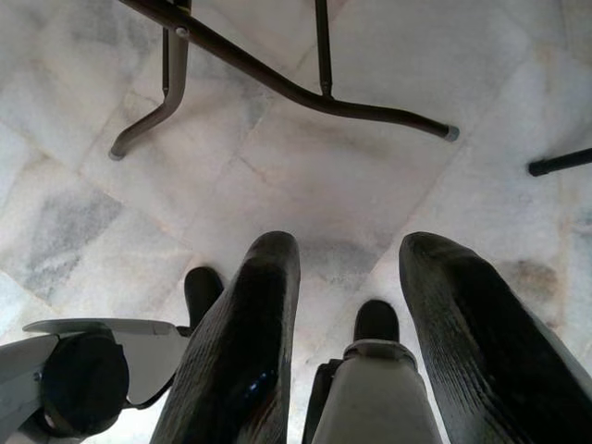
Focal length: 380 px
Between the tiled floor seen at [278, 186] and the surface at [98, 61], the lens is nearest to the tiled floor seen at [278, 186].
